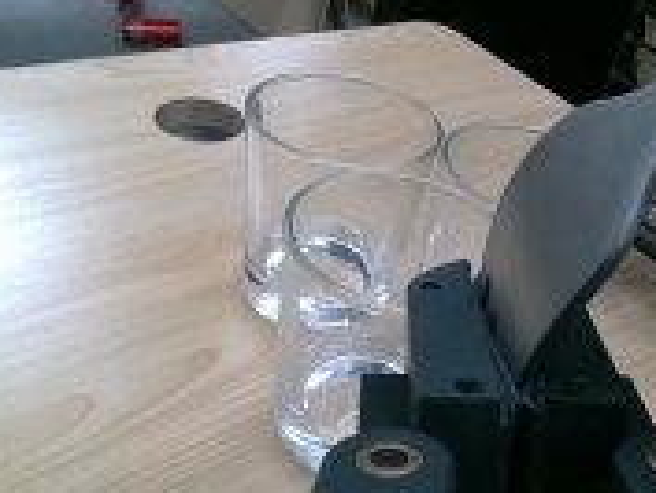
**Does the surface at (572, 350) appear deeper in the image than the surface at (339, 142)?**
nope

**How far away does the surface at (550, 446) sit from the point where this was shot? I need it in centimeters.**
about 7.6 centimeters

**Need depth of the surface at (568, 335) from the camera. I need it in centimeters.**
about 9.1 centimeters

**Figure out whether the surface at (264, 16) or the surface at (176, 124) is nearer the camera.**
the surface at (176, 124)

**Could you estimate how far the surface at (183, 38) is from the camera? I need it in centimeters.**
about 212.3 centimeters

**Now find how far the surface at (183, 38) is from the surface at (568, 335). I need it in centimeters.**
about 213.7 centimeters

